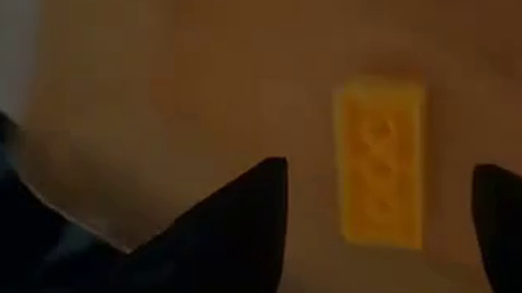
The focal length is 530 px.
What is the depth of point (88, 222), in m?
0.30
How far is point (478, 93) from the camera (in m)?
0.21
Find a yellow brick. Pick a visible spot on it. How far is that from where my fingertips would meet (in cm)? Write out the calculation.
Where the fingertips would meet: pixel (388, 178), depth ≈ 10.9 cm
Yellow brick: pixel (380, 165), depth ≈ 20.5 cm
Ahead = object depth − fingertip depth = 20.5 − 10.9 = 9.6 cm
Right of the fingertips ≈ 0.6 cm
Down from the fingertips ≈ 1.1 cm
Straight-line distance = √(ahead² + right² + down²) = √(9.6² + 0.6² + 1.1²) = 9.7 cm
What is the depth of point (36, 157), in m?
0.30
